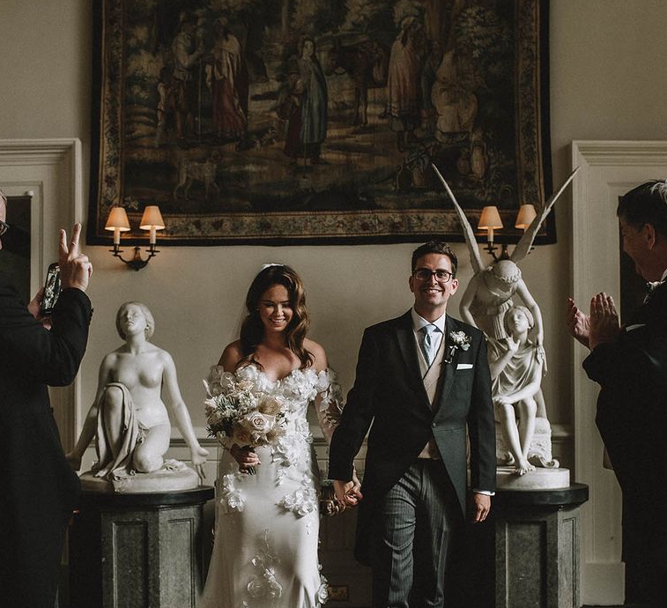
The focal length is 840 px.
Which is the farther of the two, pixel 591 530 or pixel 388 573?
pixel 591 530

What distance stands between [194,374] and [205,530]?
1106 millimetres

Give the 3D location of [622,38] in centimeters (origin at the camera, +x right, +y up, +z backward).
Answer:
(213, 196, -622)

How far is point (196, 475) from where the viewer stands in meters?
5.20

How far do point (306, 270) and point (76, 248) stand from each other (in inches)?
130

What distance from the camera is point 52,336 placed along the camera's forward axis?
2.78 m

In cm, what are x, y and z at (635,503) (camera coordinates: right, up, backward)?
(89, -59, -249)

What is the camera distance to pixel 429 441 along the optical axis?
4.21 meters

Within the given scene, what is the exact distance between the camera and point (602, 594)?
5903 millimetres

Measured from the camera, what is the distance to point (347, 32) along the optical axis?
6198 millimetres

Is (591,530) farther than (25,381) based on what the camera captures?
Yes

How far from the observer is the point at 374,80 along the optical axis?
6178mm

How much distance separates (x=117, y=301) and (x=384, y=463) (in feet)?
9.15

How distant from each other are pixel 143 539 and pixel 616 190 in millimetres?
4062

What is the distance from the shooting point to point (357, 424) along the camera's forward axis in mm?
4300

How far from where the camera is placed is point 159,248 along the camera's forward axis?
20.2 ft

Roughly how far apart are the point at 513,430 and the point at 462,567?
0.95m

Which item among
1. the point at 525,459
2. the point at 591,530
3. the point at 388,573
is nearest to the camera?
the point at 388,573

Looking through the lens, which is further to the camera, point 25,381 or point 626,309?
point 626,309

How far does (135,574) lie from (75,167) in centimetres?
292

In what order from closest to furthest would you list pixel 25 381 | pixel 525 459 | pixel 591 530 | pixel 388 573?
pixel 25 381, pixel 388 573, pixel 525 459, pixel 591 530

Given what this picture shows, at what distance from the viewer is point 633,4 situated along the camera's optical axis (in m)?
6.23

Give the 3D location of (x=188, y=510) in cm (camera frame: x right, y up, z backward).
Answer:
(-88, -125, -510)
